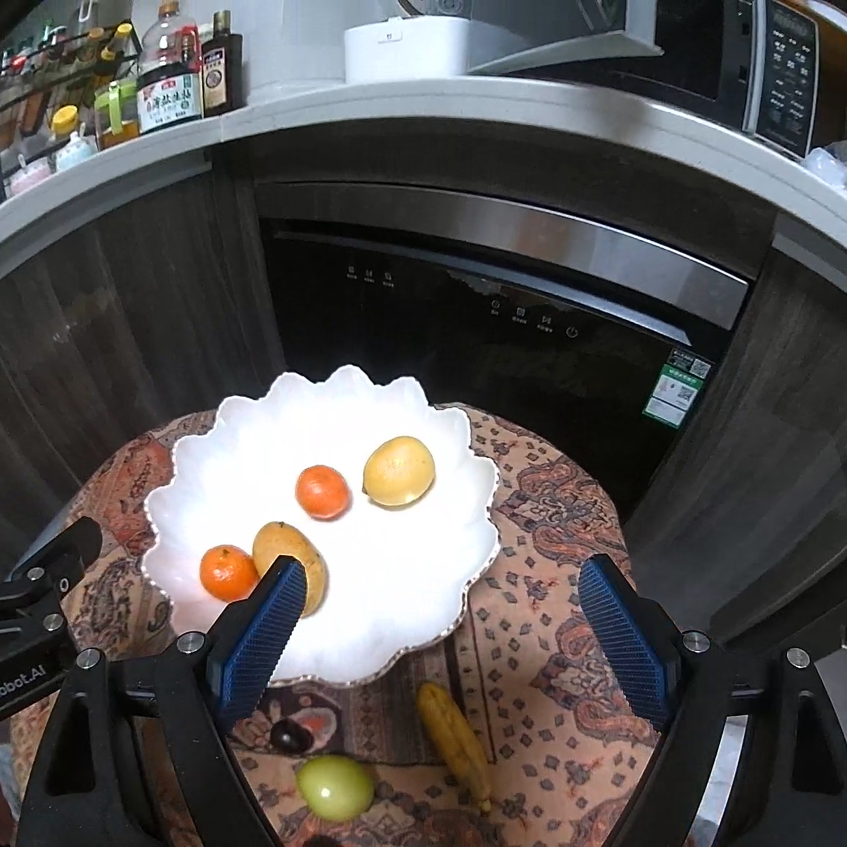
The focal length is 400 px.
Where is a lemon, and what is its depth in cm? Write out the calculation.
Position in the image: (401, 468)
Edges: (372, 499), (425, 446)
Size in the image = √((425 − 372)² + (499 − 446)²) = 75 px
Real size ≈ 6.1 cm
Depth = focal length × real size / size in the image = 400 × 6.1 / 75 = 32.5 cm
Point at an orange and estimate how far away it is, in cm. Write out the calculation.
Position in the image: (322, 492)
Edges: (305, 469), (339, 515)
Size in the image = √((339 − 305)² + (515 − 469)²) = 57 px
Real size ≈ 4.7 cm
Depth = focal length × real size / size in the image = 400 × 4.7 / 57 = 33.0 cm
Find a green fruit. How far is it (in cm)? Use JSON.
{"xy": [336, 786], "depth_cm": 16.8}
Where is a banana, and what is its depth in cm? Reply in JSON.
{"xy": [452, 736], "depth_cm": 20.5}
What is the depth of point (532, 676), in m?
0.256
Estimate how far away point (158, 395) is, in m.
0.481
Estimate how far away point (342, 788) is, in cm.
16.9
